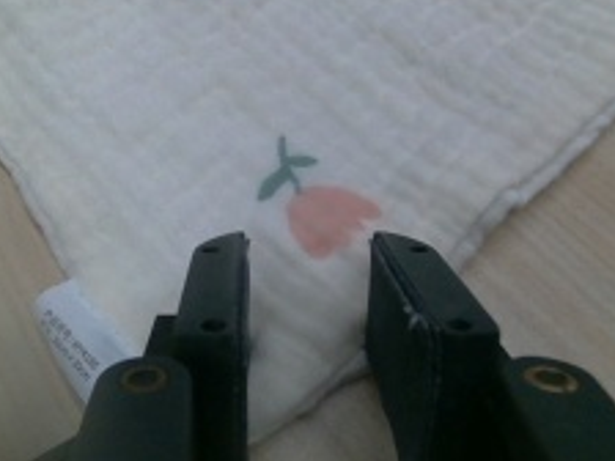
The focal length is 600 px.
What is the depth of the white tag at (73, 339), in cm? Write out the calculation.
Real span ≈ 1.1 cm
Opposite edges: (56, 354), (101, 318)
Span in the image = sqrt((101 - 56)^2 + (354 - 318)^2) = 58 px
Distance = focal length * real span / span in the image = 600 * 1.1 / 58 = 11.4 cm
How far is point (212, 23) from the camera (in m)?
0.14
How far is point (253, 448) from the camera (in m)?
0.10
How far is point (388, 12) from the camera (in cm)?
14.1
